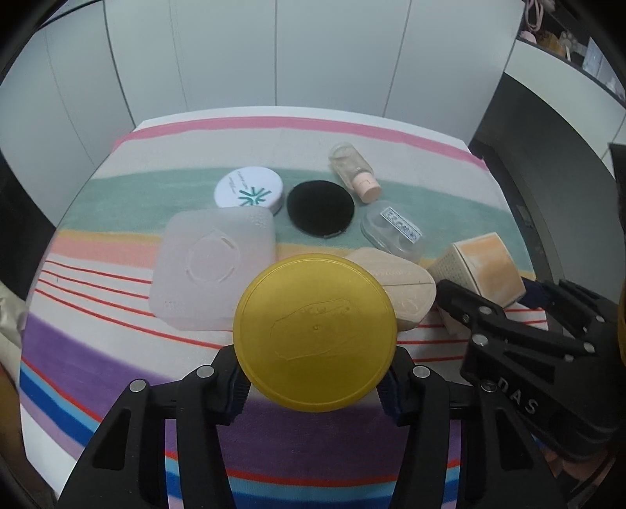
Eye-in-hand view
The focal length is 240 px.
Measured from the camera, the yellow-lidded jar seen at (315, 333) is 7.9 cm away.
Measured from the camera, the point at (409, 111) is 80.9 cm away.
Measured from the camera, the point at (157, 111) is 89.2 cm away.
